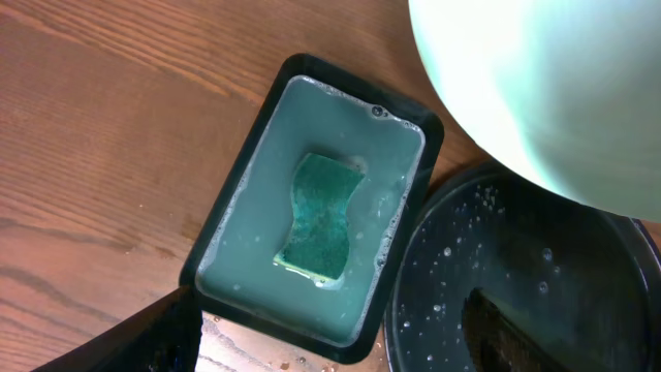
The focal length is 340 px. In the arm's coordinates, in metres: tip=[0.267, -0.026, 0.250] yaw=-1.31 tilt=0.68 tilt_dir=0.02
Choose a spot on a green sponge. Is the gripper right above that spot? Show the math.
Green sponge: at (322, 211)
Spot straight below the gripper: (284, 269)
Gap right in the picture ≈ 0.035 m
Gap up in the picture ≈ 0.058 m
Picture right, in the arm's axes = (cos(yaw), sin(yaw)) = (cos(-1.31), sin(-1.31)) = (0.258, -0.966)
Picture up, in the arm's axes = (-sin(yaw), cos(yaw)) = (0.966, 0.258)
Move = gap right × picture right + gap up × picture up = 0.035 × (0.258, -0.966) + 0.058 × (0.966, 0.258) = (0.065, -0.019) m
Target = tip + move = (0.267, -0.026) + (0.065, -0.019) = (0.332, -0.045) m
Length of the move = √(0.065² + (-0.019)²) = 0.068 m
Lined up (within 0.02 m)? 0.068 ≥ 0.02, so no
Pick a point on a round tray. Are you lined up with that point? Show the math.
Round tray: at (434, 279)
Spot straight below the gripper: (284, 269)
Gap right in the picture ≈ 0.165 m
Gap up in the picture ≈ -0.011 m
Picture right, in the arm's axes = (cos(yaw), sin(yaw)) = (cos(-1.31), sin(-1.31)) = (0.258, -0.966)
Picture up, in the arm's axes = (-sin(yaw), cos(yaw)) = (0.966, 0.258)
Move = gap right × picture right + gap up × picture up = 0.165 × (0.258, -0.966) + (-0.011) × (0.966, 0.258) = (0.032, -0.162) m
Target = tip + move = (0.267, -0.026) + (0.032, -0.162) = (0.299, -0.188) m
Length of the move = √(0.032² + (-0.162)²) = 0.165 m
Lined up (within 0.02 m)? 0.165 ≥ 0.02, so no
